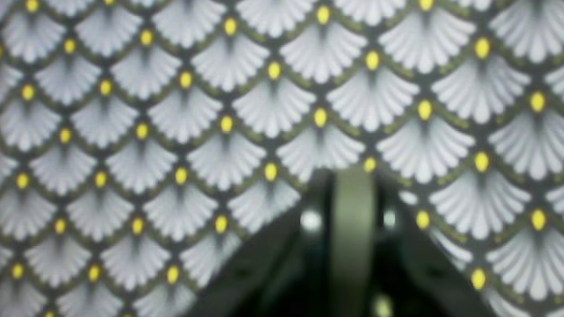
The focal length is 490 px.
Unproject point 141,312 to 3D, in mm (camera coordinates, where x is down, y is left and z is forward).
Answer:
(62, 56, 196)

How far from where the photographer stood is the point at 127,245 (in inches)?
8.05

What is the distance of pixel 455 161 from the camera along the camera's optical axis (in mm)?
162

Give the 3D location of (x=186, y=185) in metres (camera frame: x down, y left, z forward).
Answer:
(0.011, 0.037, 0.200)

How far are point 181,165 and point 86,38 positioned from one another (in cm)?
7.5

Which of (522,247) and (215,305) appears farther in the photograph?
(522,247)

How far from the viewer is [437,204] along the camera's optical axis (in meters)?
0.161

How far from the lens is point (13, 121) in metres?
0.239

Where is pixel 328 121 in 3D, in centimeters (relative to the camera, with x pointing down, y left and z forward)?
(-1.3, -1.8, 18.3)

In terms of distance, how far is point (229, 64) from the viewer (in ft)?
0.670

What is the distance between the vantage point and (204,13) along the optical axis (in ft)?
0.699

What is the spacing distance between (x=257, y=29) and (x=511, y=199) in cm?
11.6

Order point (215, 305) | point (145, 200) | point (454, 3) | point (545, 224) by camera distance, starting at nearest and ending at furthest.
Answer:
point (215, 305), point (545, 224), point (454, 3), point (145, 200)

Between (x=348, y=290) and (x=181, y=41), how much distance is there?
149mm

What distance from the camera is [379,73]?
0.180m

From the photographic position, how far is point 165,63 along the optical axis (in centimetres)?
21.5

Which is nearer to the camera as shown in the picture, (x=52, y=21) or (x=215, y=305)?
(x=215, y=305)

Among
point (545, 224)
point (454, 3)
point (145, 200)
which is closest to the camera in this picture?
point (545, 224)

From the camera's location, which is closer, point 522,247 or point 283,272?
point 283,272

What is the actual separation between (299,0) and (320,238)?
0.415 feet

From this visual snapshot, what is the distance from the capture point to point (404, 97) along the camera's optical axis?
17.5cm

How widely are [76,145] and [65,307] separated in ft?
0.226

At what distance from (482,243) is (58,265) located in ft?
0.569
